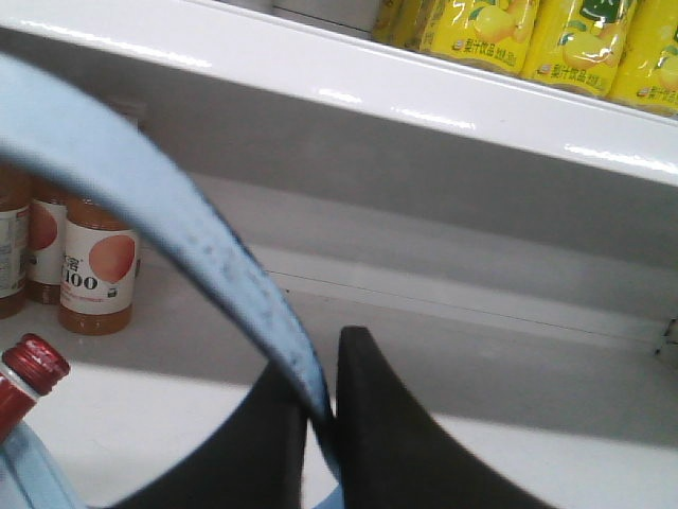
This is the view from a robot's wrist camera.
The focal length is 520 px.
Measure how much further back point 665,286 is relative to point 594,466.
About 22.2cm
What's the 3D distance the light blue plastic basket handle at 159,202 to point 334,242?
About 57.9cm
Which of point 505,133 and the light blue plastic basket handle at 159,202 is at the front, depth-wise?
The light blue plastic basket handle at 159,202
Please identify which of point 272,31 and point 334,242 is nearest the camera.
Point 272,31
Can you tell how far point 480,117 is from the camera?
About 25.8cm
